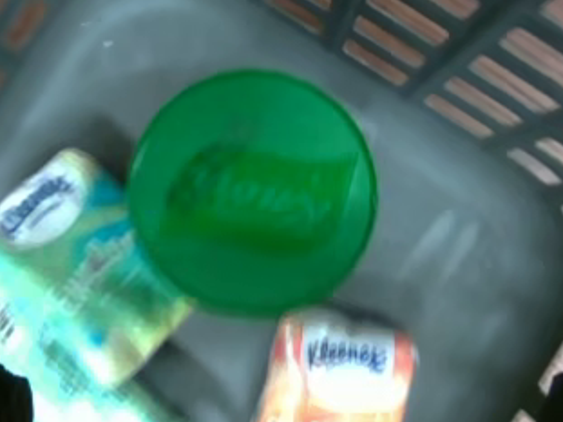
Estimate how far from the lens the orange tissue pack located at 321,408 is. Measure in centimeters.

21.3

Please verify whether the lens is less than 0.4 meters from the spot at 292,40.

yes

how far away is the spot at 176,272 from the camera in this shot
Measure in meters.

0.159

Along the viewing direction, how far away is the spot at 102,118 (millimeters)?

239

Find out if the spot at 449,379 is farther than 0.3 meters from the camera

no

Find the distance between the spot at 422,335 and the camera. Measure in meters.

0.241

